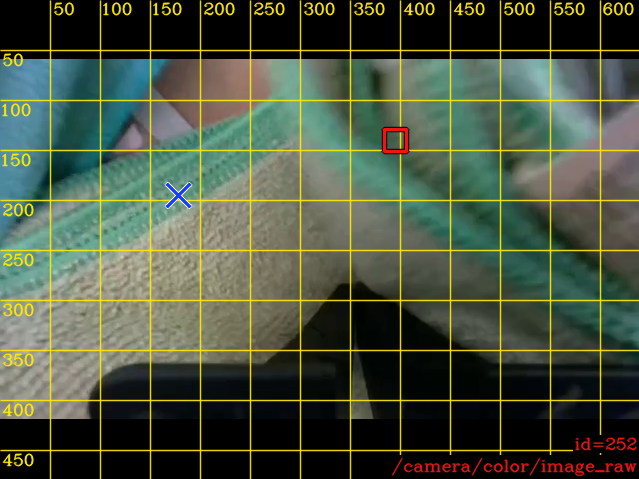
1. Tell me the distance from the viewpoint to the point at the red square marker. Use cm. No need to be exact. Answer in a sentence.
From where the picture was taken, the point at the red square marker is about 9cm away.
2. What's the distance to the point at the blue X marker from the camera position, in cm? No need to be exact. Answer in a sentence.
The camera depth at the point at the blue X marker is 9cm.
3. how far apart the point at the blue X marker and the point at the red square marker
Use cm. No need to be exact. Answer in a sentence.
Measured in 3D, the distance from the point at the blue X marker to the point at the red square marker is 6cm.
